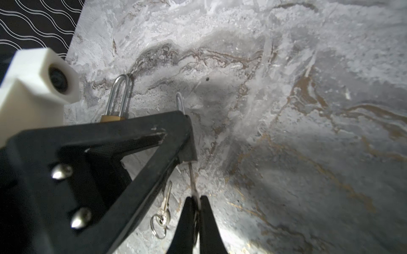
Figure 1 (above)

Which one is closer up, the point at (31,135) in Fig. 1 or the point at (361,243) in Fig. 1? point at (31,135) in Fig. 1
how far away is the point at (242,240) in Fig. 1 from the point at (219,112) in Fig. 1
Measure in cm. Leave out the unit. 10.9
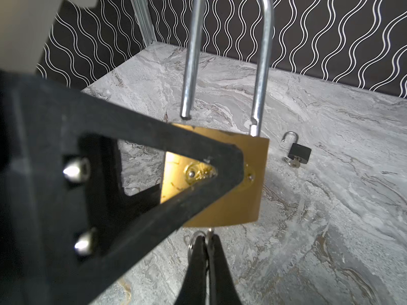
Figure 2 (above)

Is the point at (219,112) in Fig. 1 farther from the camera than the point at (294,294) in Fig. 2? No
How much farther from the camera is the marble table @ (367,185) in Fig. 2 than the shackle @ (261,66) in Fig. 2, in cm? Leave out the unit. 18.1
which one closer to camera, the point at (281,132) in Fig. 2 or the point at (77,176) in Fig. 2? point at (77,176) in Fig. 2
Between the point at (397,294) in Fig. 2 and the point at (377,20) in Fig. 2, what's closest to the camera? point at (397,294) in Fig. 2
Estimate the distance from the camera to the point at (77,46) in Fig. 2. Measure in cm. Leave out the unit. 49.5
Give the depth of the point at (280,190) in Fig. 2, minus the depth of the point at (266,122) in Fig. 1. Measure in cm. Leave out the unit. 14.6
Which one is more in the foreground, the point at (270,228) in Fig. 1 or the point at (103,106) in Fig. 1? point at (270,228) in Fig. 1
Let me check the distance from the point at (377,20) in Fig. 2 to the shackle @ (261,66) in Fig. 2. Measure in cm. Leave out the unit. 46.8
